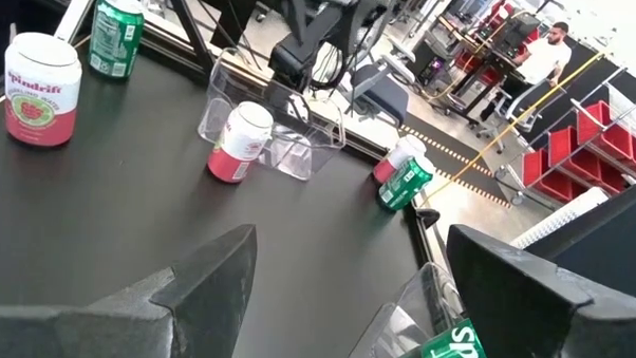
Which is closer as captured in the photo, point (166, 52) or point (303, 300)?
point (303, 300)

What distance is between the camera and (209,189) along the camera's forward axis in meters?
0.531

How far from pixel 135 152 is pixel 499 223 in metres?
3.772

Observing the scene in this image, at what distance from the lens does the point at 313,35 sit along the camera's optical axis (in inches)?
19.23

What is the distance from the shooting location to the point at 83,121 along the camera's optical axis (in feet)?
1.618

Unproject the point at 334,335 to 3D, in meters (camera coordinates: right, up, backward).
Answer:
(0.022, -0.213, -0.467)

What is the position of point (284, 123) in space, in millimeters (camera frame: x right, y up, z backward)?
(-69, 116, -718)

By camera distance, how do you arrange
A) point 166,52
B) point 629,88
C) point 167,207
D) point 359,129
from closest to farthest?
point 167,207 < point 166,52 < point 359,129 < point 629,88

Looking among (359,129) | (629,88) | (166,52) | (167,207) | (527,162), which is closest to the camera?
(167,207)

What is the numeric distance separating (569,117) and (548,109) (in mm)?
305

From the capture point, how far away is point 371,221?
2.305ft

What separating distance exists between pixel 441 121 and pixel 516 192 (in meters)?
1.377

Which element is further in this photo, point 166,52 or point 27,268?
point 166,52

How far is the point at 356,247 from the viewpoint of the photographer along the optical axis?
620 millimetres

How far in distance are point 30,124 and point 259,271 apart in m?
0.330

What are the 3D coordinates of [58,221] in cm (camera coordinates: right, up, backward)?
(-29.0, -4.7, -38.1)

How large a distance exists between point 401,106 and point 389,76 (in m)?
0.317

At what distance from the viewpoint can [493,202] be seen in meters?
3.887

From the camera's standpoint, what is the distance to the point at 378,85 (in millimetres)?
2463

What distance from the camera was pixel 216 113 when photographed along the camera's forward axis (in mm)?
570

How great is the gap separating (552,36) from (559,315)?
5.133 meters

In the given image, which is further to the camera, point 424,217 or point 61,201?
point 424,217

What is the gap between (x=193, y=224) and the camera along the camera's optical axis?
18.62 inches
